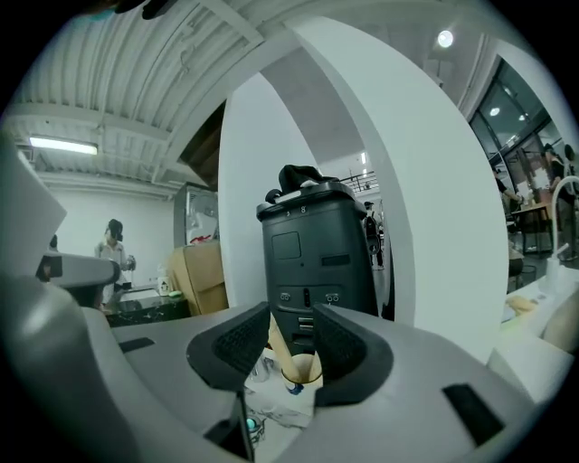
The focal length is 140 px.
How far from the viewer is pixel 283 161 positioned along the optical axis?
1514 mm

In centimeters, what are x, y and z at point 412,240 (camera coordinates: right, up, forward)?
(18.7, -1.0, 16.6)

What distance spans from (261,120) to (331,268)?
1632mm

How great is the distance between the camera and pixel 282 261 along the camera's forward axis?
0.652 metres

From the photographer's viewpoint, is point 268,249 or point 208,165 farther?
point 208,165

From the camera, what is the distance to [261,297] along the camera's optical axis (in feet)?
2.874

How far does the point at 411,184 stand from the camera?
0.166 metres

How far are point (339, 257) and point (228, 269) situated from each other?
610 millimetres

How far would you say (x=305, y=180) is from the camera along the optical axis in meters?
0.694

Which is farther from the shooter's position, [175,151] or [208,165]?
[208,165]

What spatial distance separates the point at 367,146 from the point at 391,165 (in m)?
0.239

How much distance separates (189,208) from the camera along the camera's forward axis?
4.291 ft

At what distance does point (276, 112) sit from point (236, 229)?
6.503 feet

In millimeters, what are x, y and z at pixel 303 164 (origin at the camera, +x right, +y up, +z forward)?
(236, 1203, 2167)

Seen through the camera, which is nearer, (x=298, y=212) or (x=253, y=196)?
(x=298, y=212)

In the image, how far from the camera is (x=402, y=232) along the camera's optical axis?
0.219 meters

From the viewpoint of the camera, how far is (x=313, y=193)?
544mm

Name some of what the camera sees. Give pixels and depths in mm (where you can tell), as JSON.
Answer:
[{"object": "tall black machine", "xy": [317, 249], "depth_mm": 575}, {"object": "cup", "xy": [303, 370]}, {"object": "toothbrush", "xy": [277, 342]}]
